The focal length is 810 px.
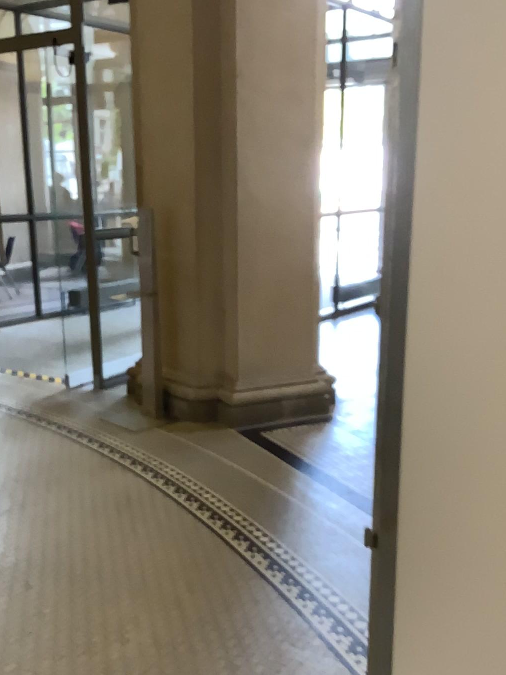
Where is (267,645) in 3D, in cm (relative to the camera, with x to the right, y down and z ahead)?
(5, 103, 264)

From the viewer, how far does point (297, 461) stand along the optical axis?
14.5ft

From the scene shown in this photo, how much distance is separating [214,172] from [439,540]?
4044 millimetres

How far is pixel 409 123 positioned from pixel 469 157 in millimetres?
89

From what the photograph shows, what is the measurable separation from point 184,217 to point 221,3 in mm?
1217

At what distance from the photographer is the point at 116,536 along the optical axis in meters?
3.48

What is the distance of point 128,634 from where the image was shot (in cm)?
270

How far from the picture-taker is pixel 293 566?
3.21 metres

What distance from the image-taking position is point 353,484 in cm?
407

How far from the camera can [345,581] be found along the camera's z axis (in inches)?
122

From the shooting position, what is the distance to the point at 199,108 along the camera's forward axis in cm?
484

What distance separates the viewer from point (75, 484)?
4.10 metres

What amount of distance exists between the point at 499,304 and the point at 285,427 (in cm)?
396

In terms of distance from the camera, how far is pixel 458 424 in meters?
1.06

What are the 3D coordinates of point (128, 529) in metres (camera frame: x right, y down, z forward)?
(-0.56, 0.86, 3.56)

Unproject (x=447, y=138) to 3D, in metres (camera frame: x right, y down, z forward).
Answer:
(0.23, -0.23, 0.98)

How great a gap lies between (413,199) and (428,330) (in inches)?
6.4

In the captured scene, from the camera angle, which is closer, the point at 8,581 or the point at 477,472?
the point at 477,472

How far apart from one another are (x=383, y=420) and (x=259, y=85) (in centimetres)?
428
